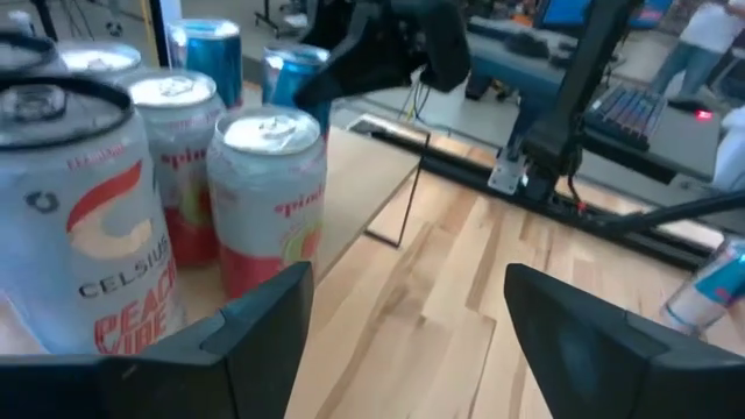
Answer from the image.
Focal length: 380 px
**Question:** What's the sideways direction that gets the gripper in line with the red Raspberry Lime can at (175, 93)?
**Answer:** left

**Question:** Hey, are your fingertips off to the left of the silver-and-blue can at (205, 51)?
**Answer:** No.

